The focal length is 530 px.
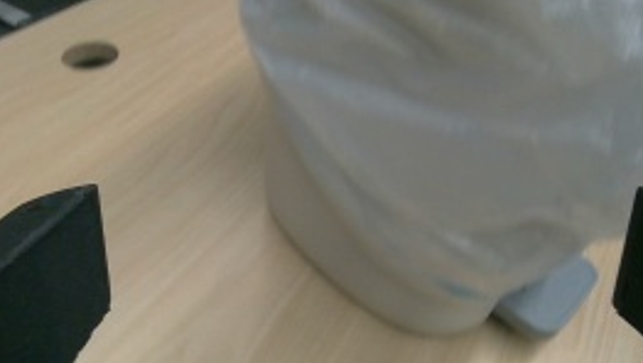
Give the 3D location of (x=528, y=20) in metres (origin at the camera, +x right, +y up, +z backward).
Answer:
(0.060, 0.046, -0.153)

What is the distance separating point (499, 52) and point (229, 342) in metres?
0.210

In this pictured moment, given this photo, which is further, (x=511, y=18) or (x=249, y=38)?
(x=249, y=38)

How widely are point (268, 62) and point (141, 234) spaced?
0.527ft

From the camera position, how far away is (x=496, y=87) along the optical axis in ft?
0.572

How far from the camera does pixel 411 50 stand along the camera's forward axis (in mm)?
194

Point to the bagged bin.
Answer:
[533,60]

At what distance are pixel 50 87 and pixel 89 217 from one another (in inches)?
16.33

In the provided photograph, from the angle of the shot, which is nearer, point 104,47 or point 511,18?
point 511,18

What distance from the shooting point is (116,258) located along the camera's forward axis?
0.325 m

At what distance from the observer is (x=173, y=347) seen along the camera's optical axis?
28.9 centimetres

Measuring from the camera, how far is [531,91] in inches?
6.55

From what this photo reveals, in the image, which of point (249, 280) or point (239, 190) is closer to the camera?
point (249, 280)

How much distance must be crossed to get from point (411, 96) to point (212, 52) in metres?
0.343

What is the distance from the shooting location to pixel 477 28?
6.69 inches

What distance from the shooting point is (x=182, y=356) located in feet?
0.938

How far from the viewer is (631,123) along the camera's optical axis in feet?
0.506

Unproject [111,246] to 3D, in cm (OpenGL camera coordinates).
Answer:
(-13.1, -4.0, -33.1)
